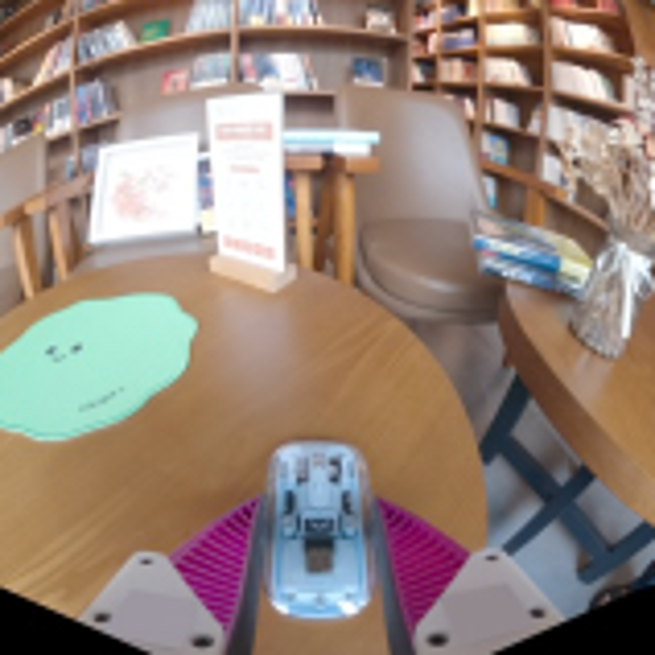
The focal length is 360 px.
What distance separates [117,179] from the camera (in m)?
0.795

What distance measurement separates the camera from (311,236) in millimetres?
776

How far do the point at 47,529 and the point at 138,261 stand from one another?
0.402m

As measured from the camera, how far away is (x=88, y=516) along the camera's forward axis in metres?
0.170

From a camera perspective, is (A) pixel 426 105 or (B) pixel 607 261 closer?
(B) pixel 607 261

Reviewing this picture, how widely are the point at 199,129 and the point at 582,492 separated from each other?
114.7 centimetres

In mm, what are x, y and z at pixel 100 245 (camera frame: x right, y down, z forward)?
(-591, -234, 797)

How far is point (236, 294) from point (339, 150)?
0.426 metres

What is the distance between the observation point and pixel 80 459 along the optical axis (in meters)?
0.205

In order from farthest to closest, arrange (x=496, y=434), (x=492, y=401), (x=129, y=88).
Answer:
(x=129, y=88) > (x=492, y=401) > (x=496, y=434)

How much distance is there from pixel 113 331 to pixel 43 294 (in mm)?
210

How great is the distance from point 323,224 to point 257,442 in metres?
0.943

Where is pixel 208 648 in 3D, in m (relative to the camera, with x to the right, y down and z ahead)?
(-0.026, 0.068, 0.050)

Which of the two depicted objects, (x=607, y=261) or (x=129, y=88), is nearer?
(x=607, y=261)

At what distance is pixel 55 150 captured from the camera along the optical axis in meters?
1.511

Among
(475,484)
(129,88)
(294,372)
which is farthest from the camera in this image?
(129,88)

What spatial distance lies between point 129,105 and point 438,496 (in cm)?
229.7

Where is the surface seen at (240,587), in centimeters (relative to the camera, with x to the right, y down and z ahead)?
(-2.4, 7.1, 7.9)

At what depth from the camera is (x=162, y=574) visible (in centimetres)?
7.6

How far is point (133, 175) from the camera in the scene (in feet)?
2.641

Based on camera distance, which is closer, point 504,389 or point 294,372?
point 294,372

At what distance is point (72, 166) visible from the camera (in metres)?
1.525

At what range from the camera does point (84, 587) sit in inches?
5.10
